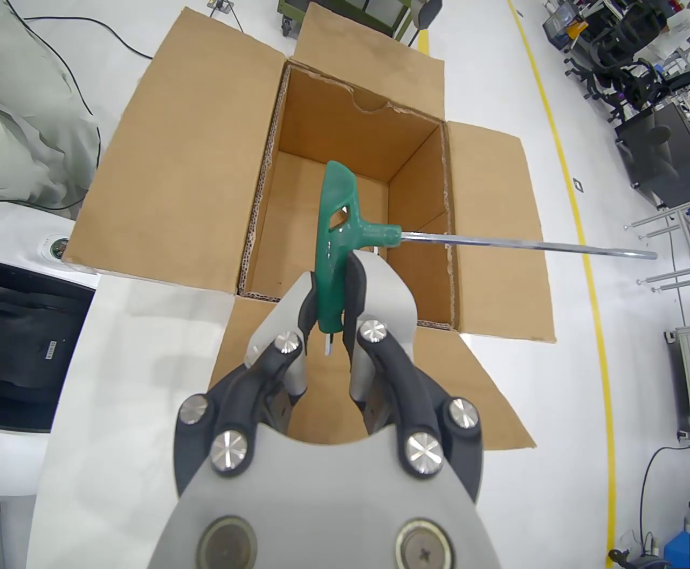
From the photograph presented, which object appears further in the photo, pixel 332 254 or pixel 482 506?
pixel 482 506

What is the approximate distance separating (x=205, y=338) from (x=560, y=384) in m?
1.91

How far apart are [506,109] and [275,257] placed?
2.59m

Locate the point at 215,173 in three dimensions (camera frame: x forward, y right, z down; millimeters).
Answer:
(237, -110, -95)

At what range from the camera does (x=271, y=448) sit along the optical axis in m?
0.06

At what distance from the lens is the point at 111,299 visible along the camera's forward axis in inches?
12.82

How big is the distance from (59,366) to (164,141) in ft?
2.06

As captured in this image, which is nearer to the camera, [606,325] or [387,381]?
[387,381]

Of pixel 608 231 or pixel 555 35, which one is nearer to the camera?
pixel 608 231

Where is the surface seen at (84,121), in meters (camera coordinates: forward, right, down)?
(0.556, -0.581, -0.363)

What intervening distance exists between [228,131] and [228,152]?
24 mm

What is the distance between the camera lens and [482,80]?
6.488 ft

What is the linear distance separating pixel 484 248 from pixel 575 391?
185.8 centimetres

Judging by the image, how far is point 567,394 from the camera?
1393 millimetres

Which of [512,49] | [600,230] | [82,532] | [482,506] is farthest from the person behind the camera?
[512,49]

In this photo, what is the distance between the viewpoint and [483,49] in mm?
2154

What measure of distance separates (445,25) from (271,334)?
310.3 centimetres

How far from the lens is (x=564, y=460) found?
4.090ft

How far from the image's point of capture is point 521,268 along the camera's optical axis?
30.1cm

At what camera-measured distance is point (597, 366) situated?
1.55 metres

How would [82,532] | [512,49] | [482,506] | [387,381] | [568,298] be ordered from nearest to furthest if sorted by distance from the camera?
[387,381] < [82,532] < [482,506] < [568,298] < [512,49]

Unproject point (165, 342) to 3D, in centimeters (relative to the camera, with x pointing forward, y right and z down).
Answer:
(33.1, -21.9, 8.7)

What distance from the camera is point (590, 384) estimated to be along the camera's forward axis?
148.4cm
